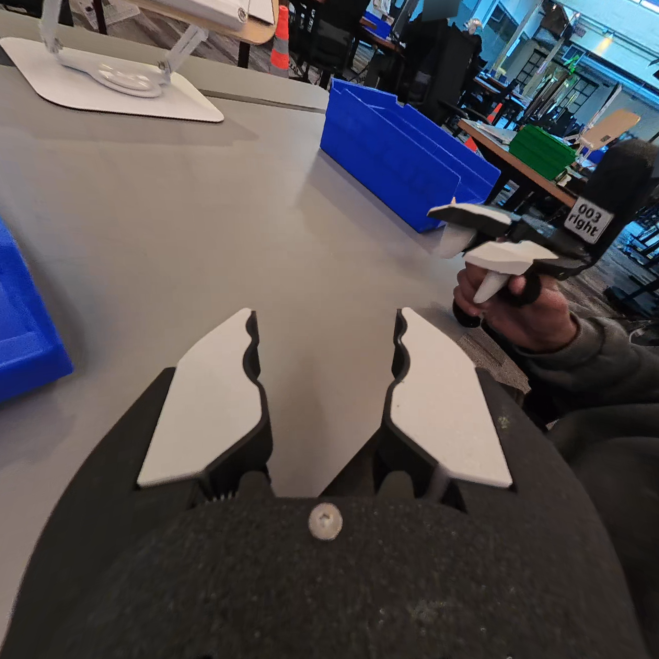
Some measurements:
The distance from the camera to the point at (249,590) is 1.6 inches.
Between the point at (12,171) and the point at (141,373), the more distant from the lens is the point at (12,171).
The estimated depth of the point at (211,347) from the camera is 3.9 inches.
